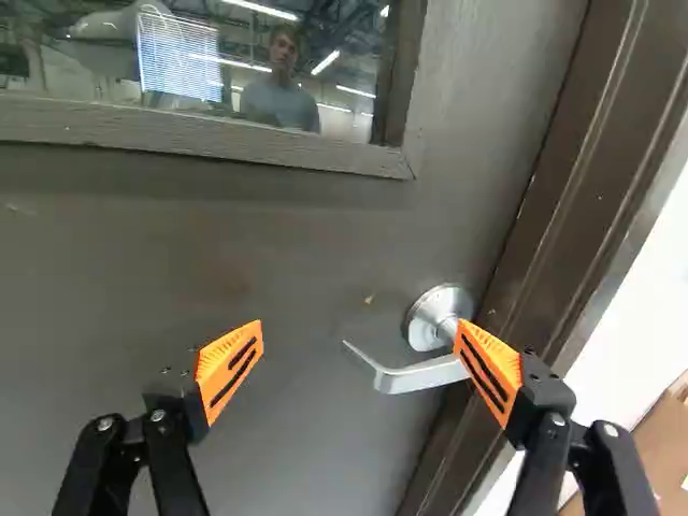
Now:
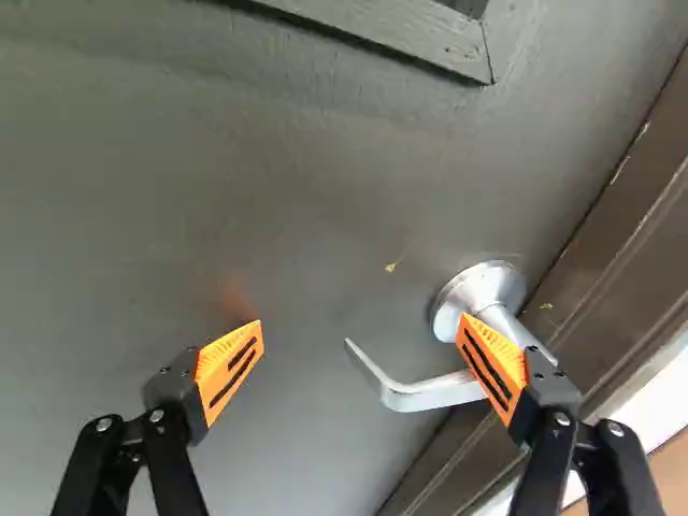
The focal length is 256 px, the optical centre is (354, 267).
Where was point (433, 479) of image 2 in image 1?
[435, 477]
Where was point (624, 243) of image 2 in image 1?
[533, 259]
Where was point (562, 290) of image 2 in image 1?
[501, 297]
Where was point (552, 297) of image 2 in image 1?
[494, 304]
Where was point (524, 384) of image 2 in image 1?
moved
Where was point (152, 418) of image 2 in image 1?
on the gripper
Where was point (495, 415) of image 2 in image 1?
[472, 406]
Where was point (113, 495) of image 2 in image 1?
on the gripper
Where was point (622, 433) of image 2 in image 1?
on the gripper
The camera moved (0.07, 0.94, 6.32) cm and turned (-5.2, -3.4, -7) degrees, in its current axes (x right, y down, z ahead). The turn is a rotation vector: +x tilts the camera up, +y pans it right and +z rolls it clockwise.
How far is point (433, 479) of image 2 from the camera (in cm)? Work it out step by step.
Same point in image 1: (435, 477)
Lens distortion: small
Without the rotation = (435, 477) rotated by (5.2, 3.4, 7) degrees = (422, 452)
Shift in y = 452 − 479 = -27 px
Pixels from centre = 452 − 267 = 185 px
Depth = (focal length × move down − pixels from centre × move ahead) / shift = (256 × 0.94 − 185 × 6.32) / (-27) = (240.64 − 1169.2) / (-27) = -928.56 / (-27) = 34.4 cm
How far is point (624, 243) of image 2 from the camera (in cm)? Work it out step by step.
Same point in image 1: (533, 259)
Lens distortion: too large to triangulate
Estimated depth ≈ 18.0 cm
